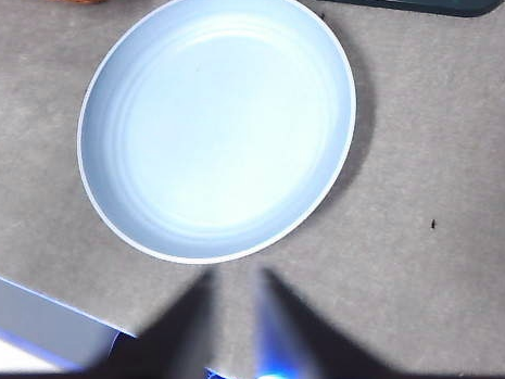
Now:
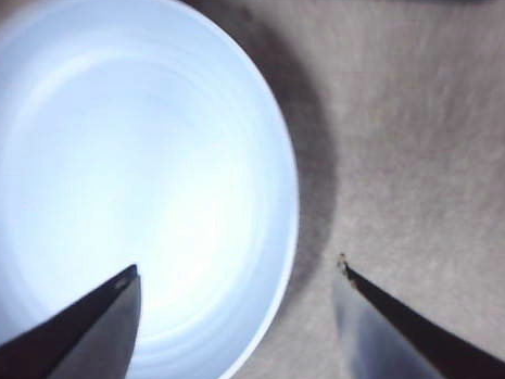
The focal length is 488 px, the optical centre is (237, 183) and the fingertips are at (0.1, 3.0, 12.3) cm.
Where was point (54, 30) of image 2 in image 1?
[193, 12]
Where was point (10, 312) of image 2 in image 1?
[119, 198]
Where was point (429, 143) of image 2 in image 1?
[437, 96]
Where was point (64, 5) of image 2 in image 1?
out of view
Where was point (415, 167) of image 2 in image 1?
[428, 111]
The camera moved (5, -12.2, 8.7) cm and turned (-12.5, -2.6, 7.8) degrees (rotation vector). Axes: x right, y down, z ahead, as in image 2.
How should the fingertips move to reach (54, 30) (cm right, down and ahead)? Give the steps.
In image 1: (193, 12)
Lens distortion: small
Corrected for the turn = (193, 12) rotated by (12.5, 2.6, -7.8) degrees = (179, -111)
Disparity in y = -111 - 30 = -141 px
Pixels from centre = -111 - 183 = -294 px
Depth = (focal length · move down - pixels from centre · move ahead) / disparity = (488 · (-12.2) - (-294) · 8.7) / (-141) = (-5953.6 - (-2557.8)) / (-141) = -3395.8 / (-141) = 24.1 cm
Right of the camera ≈ -8.9 cm
Down from the camera ≈ -7.4 cm
From the fingertips = (right, down, depth) - fingertips = (-8.9, -7.4, 24.1) - (0.1, 3.0, 12.3) = (-9.0, -10.4, 11.8) cm
Between the fingers? no
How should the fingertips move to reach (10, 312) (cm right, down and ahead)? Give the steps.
In image 1: (119, 198)
Lens distortion: small
Corrected for the turn = (119, 198) rotated by (12.5, 2.6, -7.8) degrees = (137, 106)
Disparity in y = 106 - 312 = -206 px
Pixels from centre = 106 - 183 = -77 px
Depth = (focal length · move down - pixels from centre · move ahead) / disparity = (488 · (-12.2) - (-77) · 8.7) / (-206) = (-5953.6 - (-669.9)) / (-206) = -5283.7 / (-206) = 25.6 cm
Right of the camera = (x - centre x) · depth / focal length = (10 - 237) · 25.6 / 488 = -11.9 cm
Down from the camera = (y - centre y) · depth / focal length = (312 - 183) · 25.6 / 488 = 6.8 cm
From the fingertips = (right, down, depth) - fingertips = (-11.9, 6.8, 25.6) - (0.1, 3.0, 12.3) = (-12.0, 3.8, 13.3) cm
Between the fingers? no
